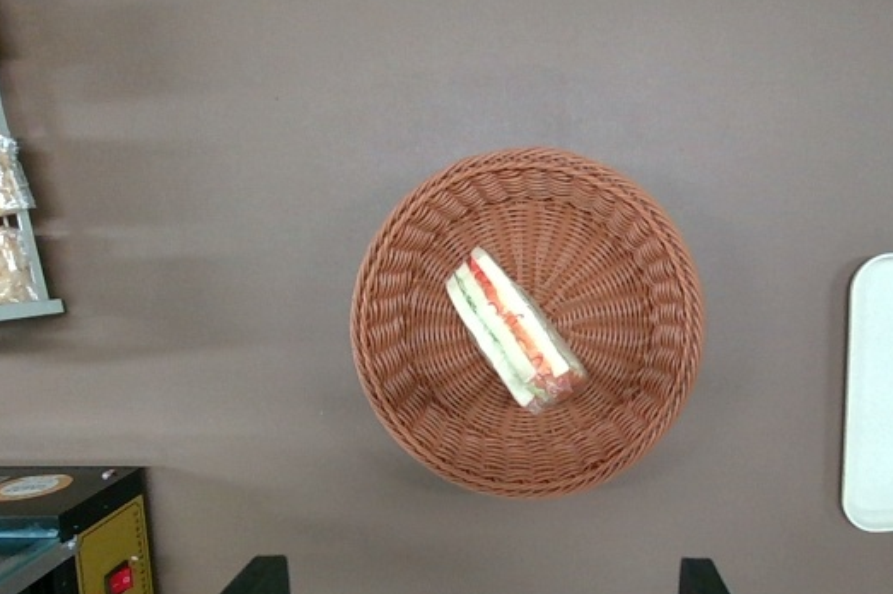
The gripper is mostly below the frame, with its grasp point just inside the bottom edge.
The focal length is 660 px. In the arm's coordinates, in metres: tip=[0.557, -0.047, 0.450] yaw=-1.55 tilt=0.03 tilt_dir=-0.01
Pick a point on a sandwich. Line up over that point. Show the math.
Sandwich: at (516, 328)
Where the gripper would land: (519, 364)
Offset right in the picture ≈ -0.002 m
Offset up in the picture ≈ 0.025 m
Picture right, in the arm's axes = (cos(yaw), sin(yaw)) = (cos(-1.55), sin(-1.55)) = (0.021, -1.000)
Picture up, in the arm's axes = (-sin(yaw), cos(yaw)) = (1.000, 0.021)
Move = offset right × picture right + offset up × picture up = -0.002 × (0.021, -1.000) + 0.025 × (1.000, 0.021) = (0.025, 0.003) m
New position = tip + move = (0.557, -0.047) + (0.025, 0.003) = (0.582, -0.044) m
Distance to move = √(0.025² + 0.003²) = 0.025 m
Lined up before moving (within 0.02 m)? 0.025 ≥ 0.02, so no
